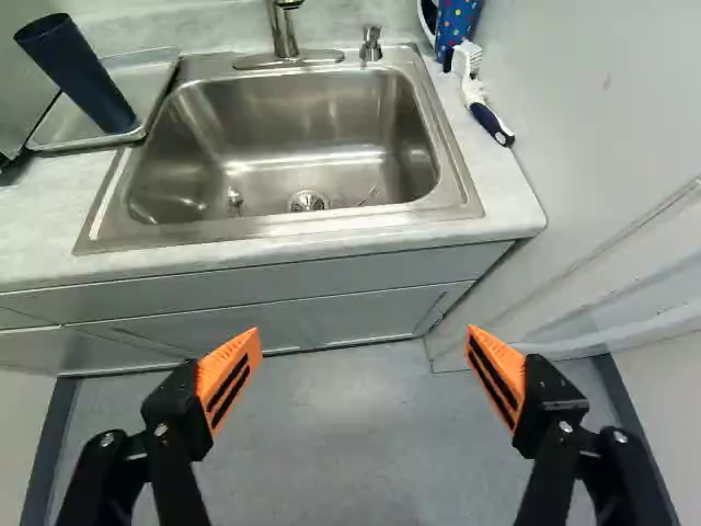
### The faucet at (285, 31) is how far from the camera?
About 49.1 centimeters.

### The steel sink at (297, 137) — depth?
65.0 centimeters from the camera.

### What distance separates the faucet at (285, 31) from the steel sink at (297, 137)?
I'd say 20.2 centimeters.

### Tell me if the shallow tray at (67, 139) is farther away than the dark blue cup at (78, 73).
Yes.

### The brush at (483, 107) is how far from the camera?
I'd say 45.9 centimeters.

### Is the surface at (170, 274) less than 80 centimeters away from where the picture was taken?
Yes.

